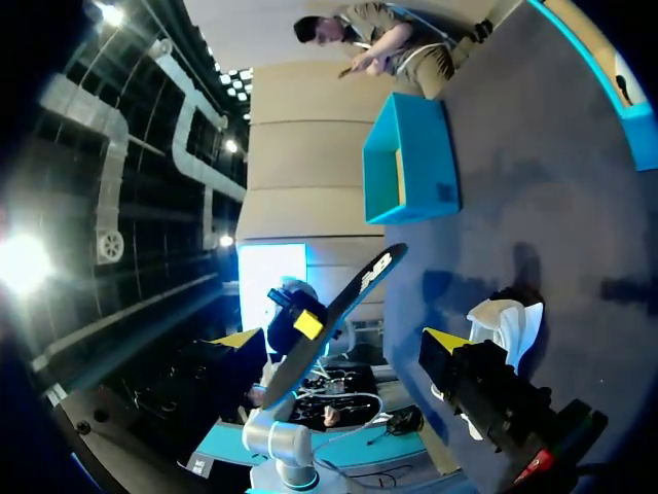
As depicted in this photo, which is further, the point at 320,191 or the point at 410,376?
the point at 320,191

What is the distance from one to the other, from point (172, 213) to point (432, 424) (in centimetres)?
508.4

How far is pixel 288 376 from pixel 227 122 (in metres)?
6.325

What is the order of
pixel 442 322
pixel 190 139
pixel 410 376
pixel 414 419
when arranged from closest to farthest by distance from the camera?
pixel 442 322 → pixel 410 376 → pixel 414 419 → pixel 190 139

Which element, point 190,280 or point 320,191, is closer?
point 320,191

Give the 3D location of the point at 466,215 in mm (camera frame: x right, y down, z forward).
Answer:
(267, -82, 415)

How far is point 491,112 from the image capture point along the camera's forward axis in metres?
0.273

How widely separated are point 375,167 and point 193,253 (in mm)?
4993

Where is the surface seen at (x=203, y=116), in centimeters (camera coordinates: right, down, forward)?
(-348.4, -337.6, 372.2)

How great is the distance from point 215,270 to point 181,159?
294.5 centimetres

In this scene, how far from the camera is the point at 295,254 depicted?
6.322 feet

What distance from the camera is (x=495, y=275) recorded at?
1.088 feet

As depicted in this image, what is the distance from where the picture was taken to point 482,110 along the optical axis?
295 millimetres

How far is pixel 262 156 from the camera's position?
2.155 metres

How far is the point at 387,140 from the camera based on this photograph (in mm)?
672

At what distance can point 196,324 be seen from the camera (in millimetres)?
4088

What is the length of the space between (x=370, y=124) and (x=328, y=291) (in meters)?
1.947

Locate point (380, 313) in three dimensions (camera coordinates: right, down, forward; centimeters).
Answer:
(39.0, 63.1, 219.5)

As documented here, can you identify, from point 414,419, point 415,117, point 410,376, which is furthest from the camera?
point 414,419

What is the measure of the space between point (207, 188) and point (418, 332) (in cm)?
564.7

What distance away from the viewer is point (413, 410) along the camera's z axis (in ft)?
6.585

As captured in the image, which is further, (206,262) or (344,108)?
(206,262)

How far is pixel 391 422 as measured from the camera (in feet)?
6.512
